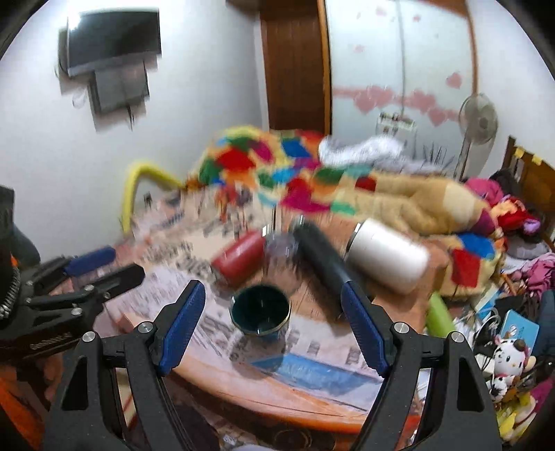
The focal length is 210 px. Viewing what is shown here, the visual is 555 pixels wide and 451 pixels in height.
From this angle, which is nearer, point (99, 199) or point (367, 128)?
point (99, 199)

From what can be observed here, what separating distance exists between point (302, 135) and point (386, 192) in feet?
2.11

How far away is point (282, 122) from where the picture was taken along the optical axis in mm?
2676

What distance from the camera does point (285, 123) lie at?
2663 millimetres

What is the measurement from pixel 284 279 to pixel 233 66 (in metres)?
2.45

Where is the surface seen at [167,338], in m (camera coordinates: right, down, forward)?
(-0.039, 0.041, 0.067)

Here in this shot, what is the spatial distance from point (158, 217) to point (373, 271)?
70.6cm

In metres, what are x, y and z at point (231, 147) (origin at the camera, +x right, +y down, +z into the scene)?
(-0.175, -0.362, 0.885)

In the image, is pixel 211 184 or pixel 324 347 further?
pixel 211 184

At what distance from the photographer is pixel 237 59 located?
6.095 feet

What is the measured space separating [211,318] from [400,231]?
0.55 meters

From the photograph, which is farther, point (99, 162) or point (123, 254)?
point (99, 162)

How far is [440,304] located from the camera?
0.895 ft

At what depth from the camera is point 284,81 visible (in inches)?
90.00

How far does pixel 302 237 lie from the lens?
1.215 feet

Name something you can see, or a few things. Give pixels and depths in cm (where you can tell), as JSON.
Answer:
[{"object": "red flask", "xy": [239, 260], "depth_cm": 35.4}, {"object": "dark green cup", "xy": [261, 315], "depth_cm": 28.5}, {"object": "newspaper-print table cover", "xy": [312, 350], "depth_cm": 26.9}, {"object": "white flask", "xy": [386, 259], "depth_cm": 29.7}, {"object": "black flask", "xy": [324, 265], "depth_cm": 31.7}, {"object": "upside-down clear glass", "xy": [283, 251]}]

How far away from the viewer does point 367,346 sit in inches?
2.74

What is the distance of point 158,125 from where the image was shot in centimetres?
127.3
